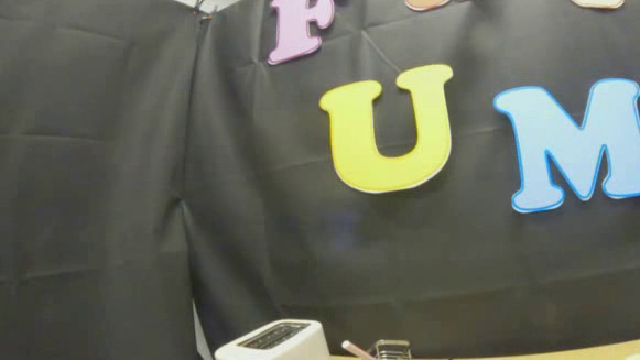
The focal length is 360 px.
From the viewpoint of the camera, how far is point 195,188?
1165mm

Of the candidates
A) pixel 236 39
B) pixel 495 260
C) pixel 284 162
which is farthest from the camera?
pixel 236 39

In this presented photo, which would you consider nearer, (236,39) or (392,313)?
(392,313)

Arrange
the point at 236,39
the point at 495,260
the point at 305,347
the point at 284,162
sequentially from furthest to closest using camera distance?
the point at 236,39 > the point at 284,162 > the point at 495,260 > the point at 305,347

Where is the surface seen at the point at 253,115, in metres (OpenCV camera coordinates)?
(-0.217, -0.235, 1.105)

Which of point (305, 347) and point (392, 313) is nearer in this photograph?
point (305, 347)

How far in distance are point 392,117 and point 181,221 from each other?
762mm

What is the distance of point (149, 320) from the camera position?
0.899 metres

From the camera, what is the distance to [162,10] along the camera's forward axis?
4.097ft

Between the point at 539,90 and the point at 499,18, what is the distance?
11.18 inches

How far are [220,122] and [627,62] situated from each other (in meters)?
1.236

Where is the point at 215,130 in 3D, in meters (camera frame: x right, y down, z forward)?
(-0.363, -0.194, 1.167)

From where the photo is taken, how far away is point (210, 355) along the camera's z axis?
1046 mm

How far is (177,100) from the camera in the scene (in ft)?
4.035

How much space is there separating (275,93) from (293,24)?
31.3 centimetres

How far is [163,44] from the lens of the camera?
4.033ft

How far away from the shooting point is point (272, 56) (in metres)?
1.142

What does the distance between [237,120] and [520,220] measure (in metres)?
0.909

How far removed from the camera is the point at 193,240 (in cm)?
113.2

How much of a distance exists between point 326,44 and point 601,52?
2.612 feet

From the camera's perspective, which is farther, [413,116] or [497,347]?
[413,116]

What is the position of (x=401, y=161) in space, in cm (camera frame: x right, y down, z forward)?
(19.6, -5.3, 84.0)

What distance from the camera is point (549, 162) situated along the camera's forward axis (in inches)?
26.41
